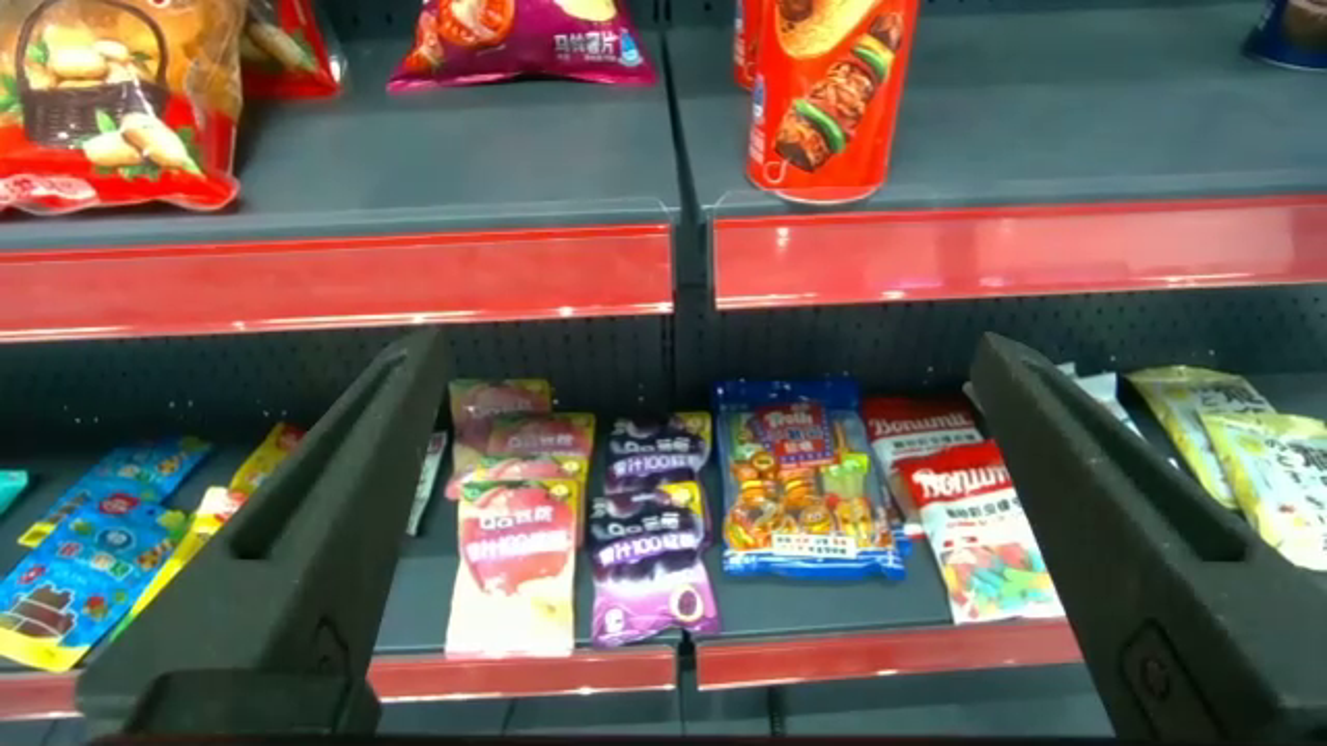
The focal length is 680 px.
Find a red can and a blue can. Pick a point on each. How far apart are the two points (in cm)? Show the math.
Red can: pixel (832, 42), depth ≈ 25.8 cm
Blue can: pixel (1288, 40), depth ≈ 42.3 cm
Gap across the image ≈ 34.0 cm
Depth gap = 42.3 − 25.8 = 16.5 cm
Distance = √(gap across the image² + depth gap²) = √(34.0² + 16.5²) = 37.8 cm
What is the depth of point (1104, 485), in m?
0.090
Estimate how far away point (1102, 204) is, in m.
0.295
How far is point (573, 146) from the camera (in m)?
0.352
